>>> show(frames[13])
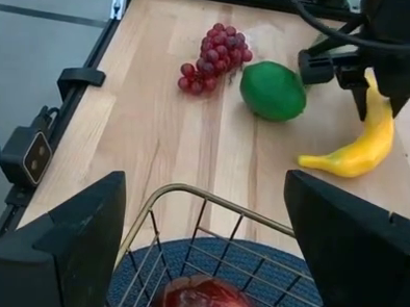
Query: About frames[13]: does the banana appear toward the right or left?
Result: Right
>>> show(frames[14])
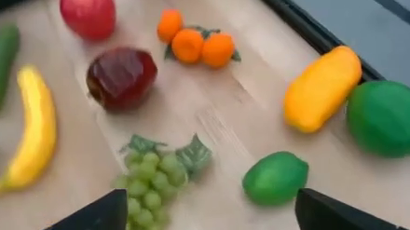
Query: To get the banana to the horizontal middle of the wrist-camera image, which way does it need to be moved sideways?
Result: Right
